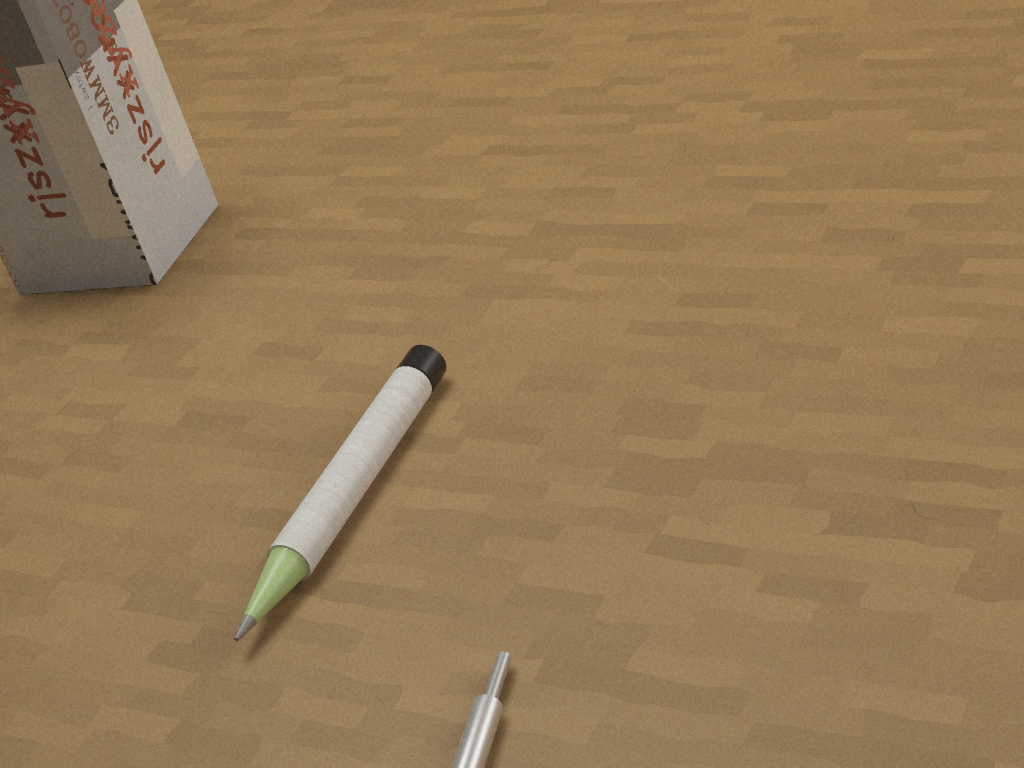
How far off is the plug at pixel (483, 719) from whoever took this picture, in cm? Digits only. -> 41.9
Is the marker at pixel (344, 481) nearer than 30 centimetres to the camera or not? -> Nope
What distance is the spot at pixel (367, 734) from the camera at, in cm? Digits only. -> 43.5
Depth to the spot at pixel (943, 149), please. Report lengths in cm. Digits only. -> 60.9
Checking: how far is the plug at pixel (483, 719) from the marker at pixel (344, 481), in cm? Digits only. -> 11.5
